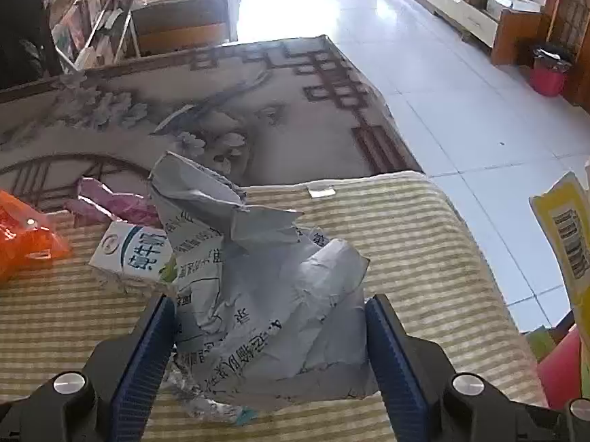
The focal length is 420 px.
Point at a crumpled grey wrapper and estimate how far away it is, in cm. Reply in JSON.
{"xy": [269, 321], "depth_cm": 9.6}
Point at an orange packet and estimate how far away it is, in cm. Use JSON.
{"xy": [11, 246], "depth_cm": 33.8}
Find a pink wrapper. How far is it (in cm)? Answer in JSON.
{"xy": [112, 206], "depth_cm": 38.2}
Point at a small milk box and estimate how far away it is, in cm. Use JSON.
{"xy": [132, 255], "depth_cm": 32.9}
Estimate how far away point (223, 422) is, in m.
0.27
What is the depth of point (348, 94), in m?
0.56
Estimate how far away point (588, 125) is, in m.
1.78
